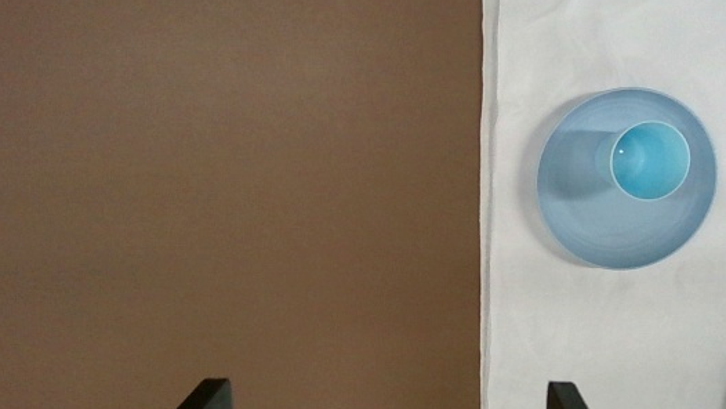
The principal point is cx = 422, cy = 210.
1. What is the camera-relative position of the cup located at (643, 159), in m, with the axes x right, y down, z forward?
(0.238, -0.055, 0.573)
